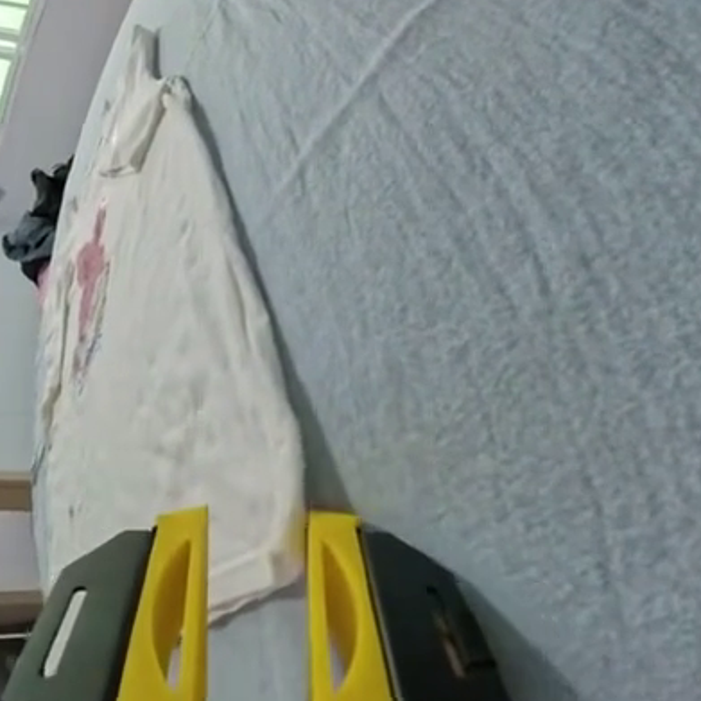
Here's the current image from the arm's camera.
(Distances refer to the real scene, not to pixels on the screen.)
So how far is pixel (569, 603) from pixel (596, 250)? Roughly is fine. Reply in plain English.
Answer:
The Euclidean distance from pixel (569, 603) to pixel (596, 250) measures 4 inches.
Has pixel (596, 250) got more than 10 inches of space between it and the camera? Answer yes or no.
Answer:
No.
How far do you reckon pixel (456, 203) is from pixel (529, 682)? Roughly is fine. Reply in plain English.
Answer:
Pixel (456, 203) and pixel (529, 682) are 6 inches apart.
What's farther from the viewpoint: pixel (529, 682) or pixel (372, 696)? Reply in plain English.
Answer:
Of the two, pixel (529, 682) and pixel (372, 696), the farther is pixel (529, 682).
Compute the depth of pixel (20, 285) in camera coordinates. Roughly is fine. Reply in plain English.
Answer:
Pixel (20, 285) lies at roughly 137 inches from the camera.
